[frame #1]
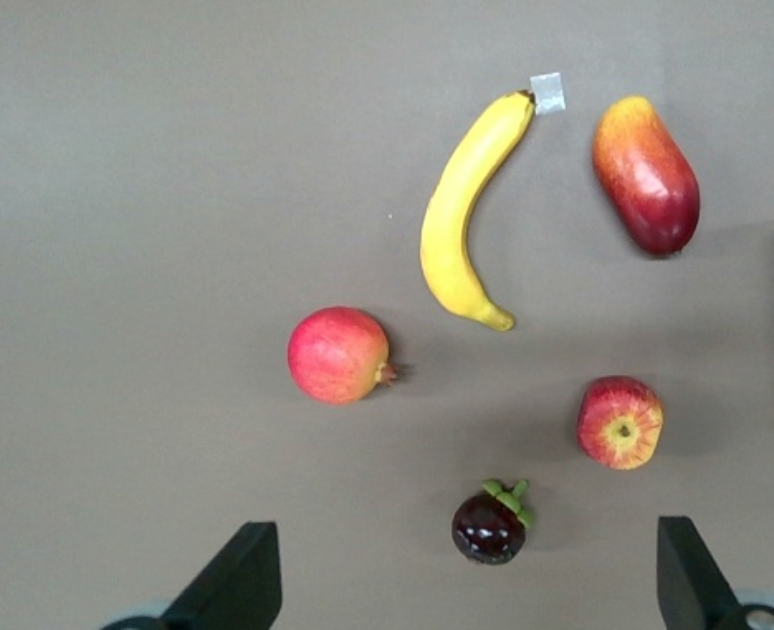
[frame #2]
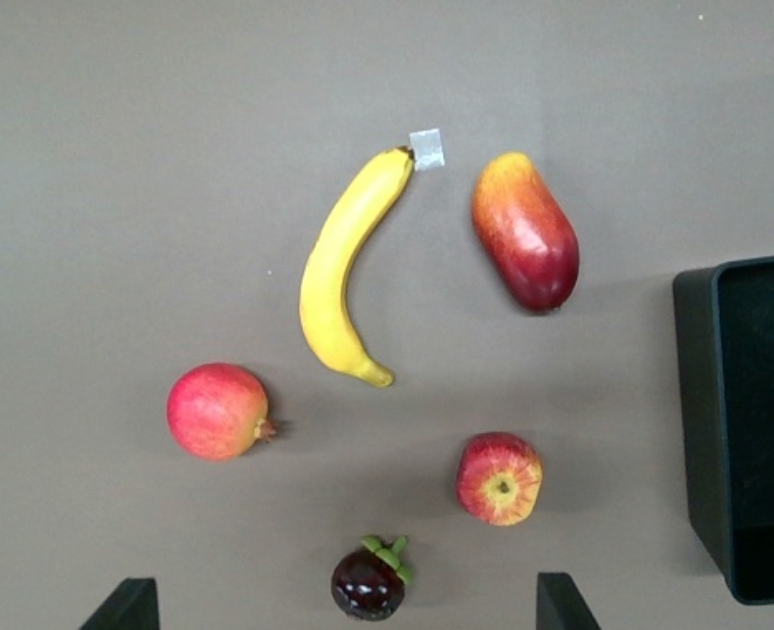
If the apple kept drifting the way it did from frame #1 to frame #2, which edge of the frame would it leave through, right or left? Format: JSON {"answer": "left"}
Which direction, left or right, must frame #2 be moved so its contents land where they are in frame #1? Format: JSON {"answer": "right"}
